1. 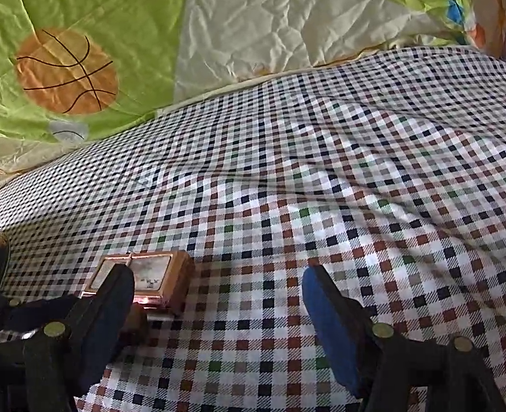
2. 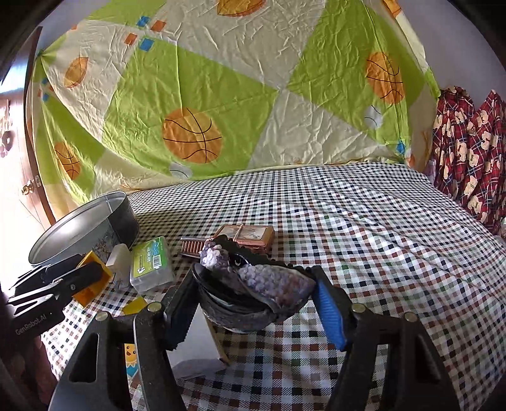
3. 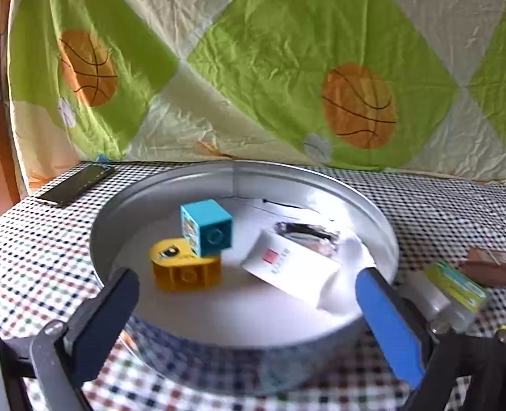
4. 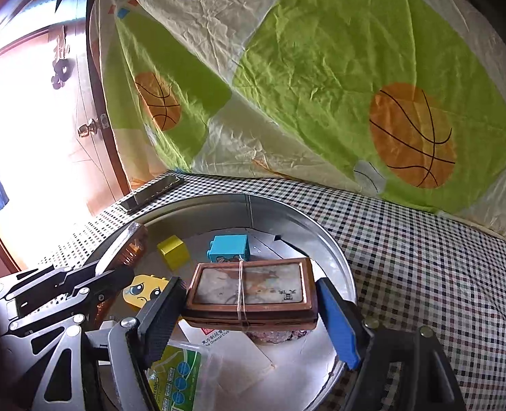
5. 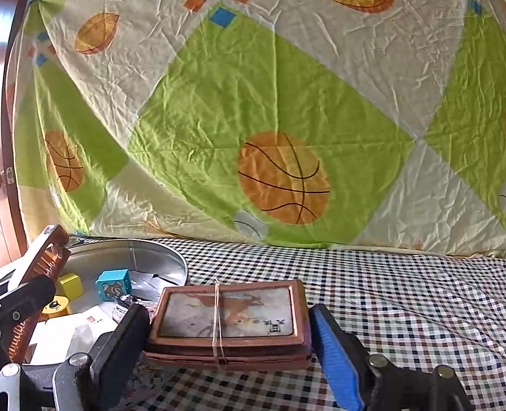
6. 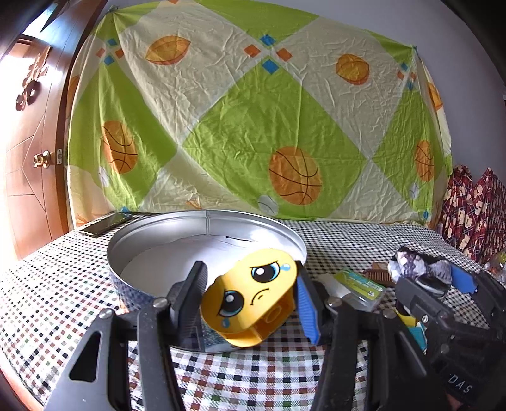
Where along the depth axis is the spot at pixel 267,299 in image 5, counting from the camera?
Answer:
11.1 cm
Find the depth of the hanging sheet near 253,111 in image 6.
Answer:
44.1 cm
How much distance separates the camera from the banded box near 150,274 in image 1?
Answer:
17.5 cm
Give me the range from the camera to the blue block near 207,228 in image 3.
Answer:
21.6 cm
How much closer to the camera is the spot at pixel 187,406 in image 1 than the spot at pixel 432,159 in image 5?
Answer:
23.9 cm
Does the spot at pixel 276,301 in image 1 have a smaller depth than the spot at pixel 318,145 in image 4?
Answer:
Yes
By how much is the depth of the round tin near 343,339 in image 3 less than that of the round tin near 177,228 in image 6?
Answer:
22.2 cm
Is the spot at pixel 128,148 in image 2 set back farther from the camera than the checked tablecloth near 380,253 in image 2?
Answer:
Yes
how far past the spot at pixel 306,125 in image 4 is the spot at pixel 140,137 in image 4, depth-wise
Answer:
21.3 cm
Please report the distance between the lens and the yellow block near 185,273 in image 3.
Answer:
21.8 cm
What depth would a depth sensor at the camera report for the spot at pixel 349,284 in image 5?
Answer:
33.5 cm
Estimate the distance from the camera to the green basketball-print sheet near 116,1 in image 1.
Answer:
28.1 cm
